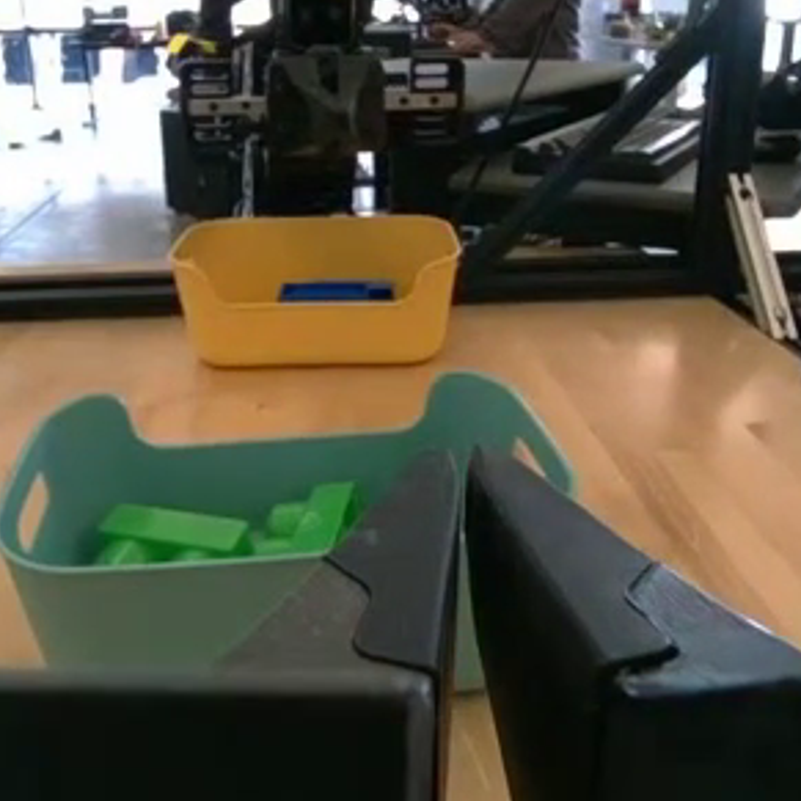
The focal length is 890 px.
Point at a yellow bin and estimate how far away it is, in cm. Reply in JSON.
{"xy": [312, 337], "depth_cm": 62.0}
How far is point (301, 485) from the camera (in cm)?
40.9
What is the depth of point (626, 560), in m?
0.075
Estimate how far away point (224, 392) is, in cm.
59.7
